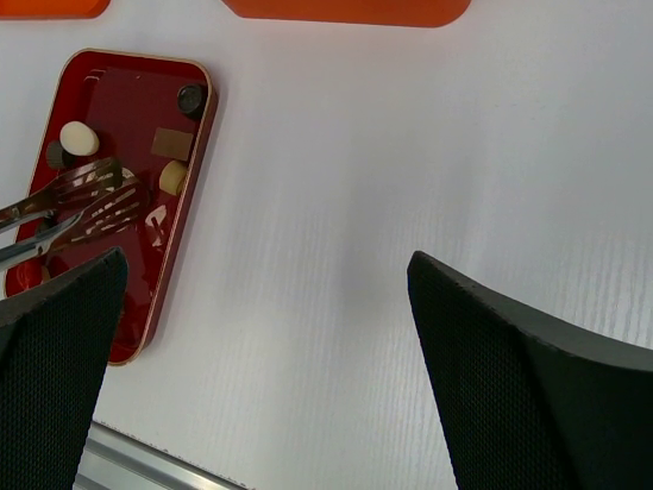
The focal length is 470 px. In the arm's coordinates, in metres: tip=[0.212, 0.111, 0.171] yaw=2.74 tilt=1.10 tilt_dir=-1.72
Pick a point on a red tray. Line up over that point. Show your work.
Red tray: pixel (136, 98)
Going straight down, the gripper lands at: (382, 270)
Error right in the image ≈ -0.204 m
Error up in the image ≈ 0.147 m
Image right, in the arm's axes = (cos(yaw), sin(yaw)) = (cos(2.74), sin(2.74)) = (-0.920, 0.391)
Image up, in the arm's axes = (-sin(yaw), cos(yaw)) = (-0.391, -0.920)
Move = error right × image right + error up × image up = -0.204 × (-0.920, 0.391) + 0.147 × (-0.391, -0.920) = (0.130, -0.215) m
Goal = tip + move = (0.212, 0.111) + (0.130, -0.215) = (0.342, -0.104) m
Distance to move = √(0.130² + (-0.215)²) = 0.251 m
Already lined up (within 0.02 m)? 0.251 ≥ 0.02, so no
